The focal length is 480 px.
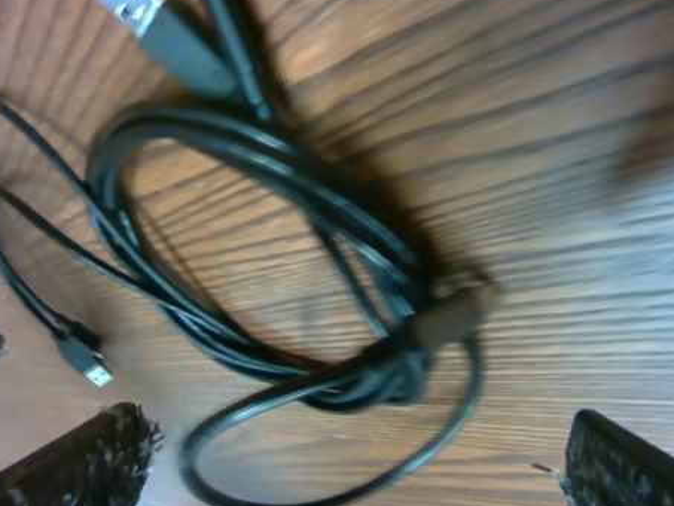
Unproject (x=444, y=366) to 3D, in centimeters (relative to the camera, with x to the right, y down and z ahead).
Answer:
(3.8, 4.0, 16.7)

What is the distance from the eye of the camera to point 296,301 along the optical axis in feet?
0.602

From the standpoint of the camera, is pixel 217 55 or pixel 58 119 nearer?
pixel 217 55

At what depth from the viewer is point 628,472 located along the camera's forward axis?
72 millimetres

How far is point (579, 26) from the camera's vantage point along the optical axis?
0.084m

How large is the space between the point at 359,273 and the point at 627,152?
84 mm

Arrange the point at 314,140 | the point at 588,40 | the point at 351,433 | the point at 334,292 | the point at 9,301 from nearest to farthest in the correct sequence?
1. the point at 588,40
2. the point at 314,140
3. the point at 334,292
4. the point at 351,433
5. the point at 9,301

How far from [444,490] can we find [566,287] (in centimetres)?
14.9

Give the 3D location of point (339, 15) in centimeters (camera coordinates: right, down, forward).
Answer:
(0.1, -5.2, 10.5)

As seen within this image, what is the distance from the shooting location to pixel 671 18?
0.253ft

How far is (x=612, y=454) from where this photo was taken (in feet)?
0.251

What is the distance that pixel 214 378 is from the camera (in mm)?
270

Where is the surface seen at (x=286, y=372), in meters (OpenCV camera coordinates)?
(-0.022, 0.052, 0.213)

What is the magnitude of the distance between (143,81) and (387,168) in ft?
0.262

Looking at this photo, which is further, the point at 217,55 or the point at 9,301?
the point at 9,301

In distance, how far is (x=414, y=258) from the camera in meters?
0.128

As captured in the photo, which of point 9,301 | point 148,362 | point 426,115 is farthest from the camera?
point 9,301

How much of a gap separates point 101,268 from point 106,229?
0.038 meters

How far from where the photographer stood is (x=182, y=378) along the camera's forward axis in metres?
0.294

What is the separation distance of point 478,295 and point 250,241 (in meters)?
0.083

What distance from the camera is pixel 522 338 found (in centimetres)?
14.0

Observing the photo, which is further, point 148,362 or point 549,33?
point 148,362

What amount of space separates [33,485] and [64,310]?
0.284 metres
